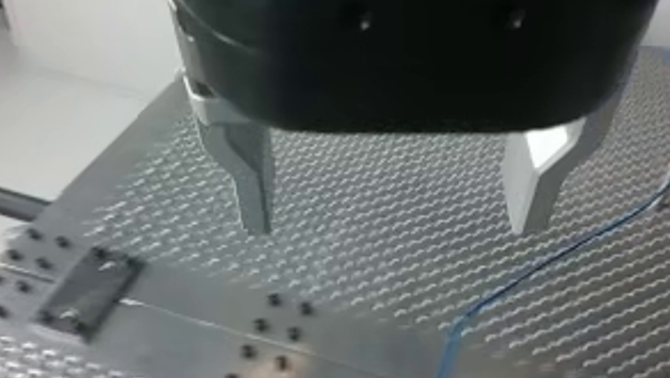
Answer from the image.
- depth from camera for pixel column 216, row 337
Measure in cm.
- About 58.3 centimetres from the camera.
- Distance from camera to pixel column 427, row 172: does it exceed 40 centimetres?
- Yes.
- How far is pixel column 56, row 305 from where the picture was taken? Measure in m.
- 0.594 metres, roughly.
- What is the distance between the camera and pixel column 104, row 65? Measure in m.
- The depth is 2.040 metres.
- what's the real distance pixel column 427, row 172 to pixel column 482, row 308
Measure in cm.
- That's roughly 19.8 centimetres.
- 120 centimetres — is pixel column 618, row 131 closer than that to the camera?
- Yes.
